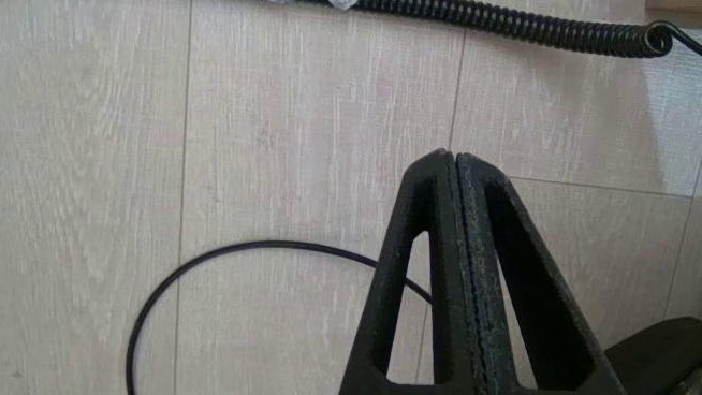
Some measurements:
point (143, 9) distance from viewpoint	52 centimetres
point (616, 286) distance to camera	54 centimetres
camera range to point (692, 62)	49 centimetres
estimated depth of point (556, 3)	49 centimetres
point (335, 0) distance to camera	49 centimetres
